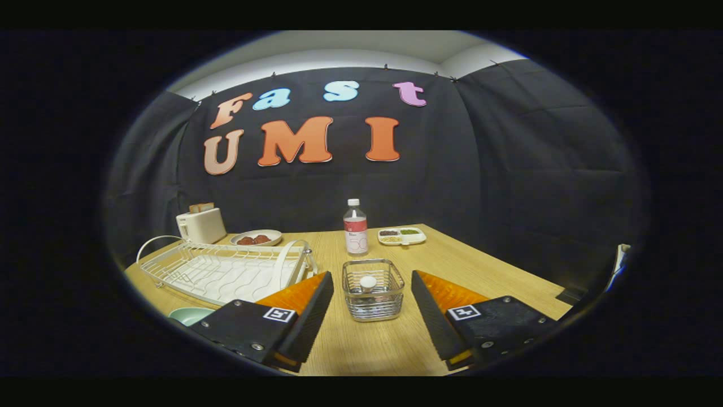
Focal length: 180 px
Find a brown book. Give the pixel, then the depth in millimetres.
This image doesn't seem to have a brown book in it.
how far away is the white cap at (354, 202) from the camera in this shot
(in millimetres)
roughly 466 millimeters
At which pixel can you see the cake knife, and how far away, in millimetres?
I don't see the cake knife anywhere in the frame.
Camera distance of the surface at (278, 98) in millimetres?
roughly 682 millimeters
Can you see a wooden table?
yes
Point to a divided white tray, then give the depth in millimetres.
(401, 235), 612 millimeters
